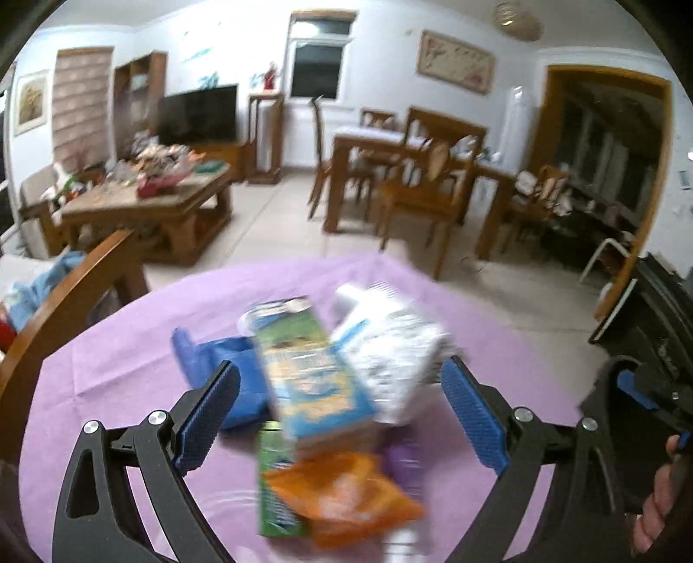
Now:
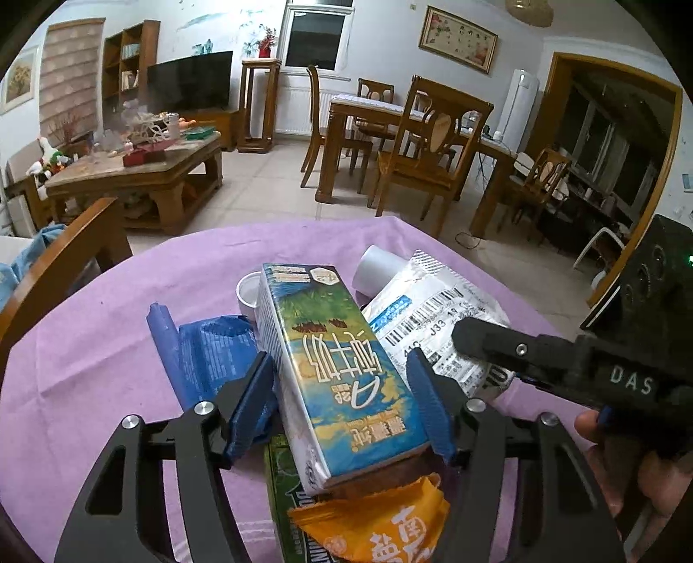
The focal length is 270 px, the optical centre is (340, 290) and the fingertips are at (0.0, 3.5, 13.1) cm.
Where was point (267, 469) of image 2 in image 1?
[258, 448]
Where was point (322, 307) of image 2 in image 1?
[292, 330]
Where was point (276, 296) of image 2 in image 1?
[258, 326]
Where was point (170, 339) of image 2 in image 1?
[191, 354]
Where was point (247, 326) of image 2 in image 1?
[251, 344]
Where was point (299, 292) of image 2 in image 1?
[275, 321]
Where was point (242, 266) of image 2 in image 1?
[248, 299]
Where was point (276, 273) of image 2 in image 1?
[260, 310]
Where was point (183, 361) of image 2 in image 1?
[201, 370]
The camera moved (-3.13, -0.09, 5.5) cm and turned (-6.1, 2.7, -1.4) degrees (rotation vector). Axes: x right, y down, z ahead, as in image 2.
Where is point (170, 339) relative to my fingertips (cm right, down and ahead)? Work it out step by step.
In image 1: (191, 354)
Lens distortion: too large to triangulate
Depth by eye ≈ 14.8 cm
Right of the camera ≈ -11.0 cm
Down from the camera ≈ 3.2 cm
Offset = (right, down, depth) − fingertips = (-11.0, 3.2, 14.8) − (0.0, 3.5, 13.1) = (-11.0, -0.3, 1.7) cm
Between the fingers? no
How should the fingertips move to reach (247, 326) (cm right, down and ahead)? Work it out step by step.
In image 1: (251, 344)
Lens distortion: too large to triangulate
Depth by eye ≈ 15.2 cm
Right of the camera ≈ -5.5 cm
Down from the camera ≈ 2.1 cm
Offset = (right, down, depth) − fingertips = (-5.5, 2.1, 15.2) − (0.0, 3.5, 13.1) = (-5.5, -1.4, 2.1) cm
Between the fingers? no
